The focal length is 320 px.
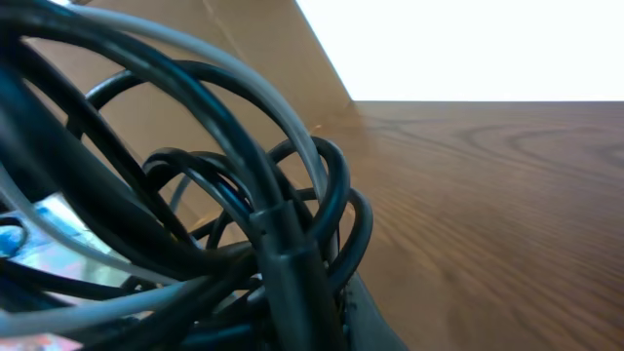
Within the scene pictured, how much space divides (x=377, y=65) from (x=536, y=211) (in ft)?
1.827

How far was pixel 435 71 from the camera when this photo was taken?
665 millimetres

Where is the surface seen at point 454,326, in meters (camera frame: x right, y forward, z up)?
(0.149, 0.321, -0.156)

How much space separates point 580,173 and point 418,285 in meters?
0.237

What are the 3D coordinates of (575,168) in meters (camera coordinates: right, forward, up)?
(0.329, 0.386, 0.007)

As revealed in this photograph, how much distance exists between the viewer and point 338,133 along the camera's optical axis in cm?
88.8

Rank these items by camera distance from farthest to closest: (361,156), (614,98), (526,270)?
1. (361,156)
2. (614,98)
3. (526,270)

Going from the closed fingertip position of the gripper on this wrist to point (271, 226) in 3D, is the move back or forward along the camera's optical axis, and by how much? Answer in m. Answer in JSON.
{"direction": "back", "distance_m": 0.022}

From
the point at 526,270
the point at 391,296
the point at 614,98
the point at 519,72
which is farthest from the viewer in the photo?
the point at 519,72

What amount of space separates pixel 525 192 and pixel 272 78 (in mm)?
719

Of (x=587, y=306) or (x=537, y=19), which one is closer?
(x=587, y=306)

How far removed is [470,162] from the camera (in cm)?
49.9

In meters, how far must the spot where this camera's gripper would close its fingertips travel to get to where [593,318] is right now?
0.307

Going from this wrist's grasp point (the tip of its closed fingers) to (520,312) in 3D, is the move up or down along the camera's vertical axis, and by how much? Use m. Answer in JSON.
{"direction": "down", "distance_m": 0.097}

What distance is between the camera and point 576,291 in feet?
0.940

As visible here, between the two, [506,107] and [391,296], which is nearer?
[391,296]

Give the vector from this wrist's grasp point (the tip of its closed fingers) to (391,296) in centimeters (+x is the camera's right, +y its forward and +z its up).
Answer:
(10.2, 29.3, -11.6)

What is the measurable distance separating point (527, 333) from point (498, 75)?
43.7cm

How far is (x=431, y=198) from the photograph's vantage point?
0.485 metres

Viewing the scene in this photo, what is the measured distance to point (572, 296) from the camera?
285 millimetres

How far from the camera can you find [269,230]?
7.3 cm

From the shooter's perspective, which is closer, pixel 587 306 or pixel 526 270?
pixel 587 306

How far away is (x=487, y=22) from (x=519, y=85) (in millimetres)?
119

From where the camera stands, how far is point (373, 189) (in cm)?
58.7

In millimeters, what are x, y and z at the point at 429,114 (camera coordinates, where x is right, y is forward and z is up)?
(263, 690, 130)

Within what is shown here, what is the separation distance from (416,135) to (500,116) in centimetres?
15.5

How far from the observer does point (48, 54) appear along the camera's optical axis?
71.2 centimetres
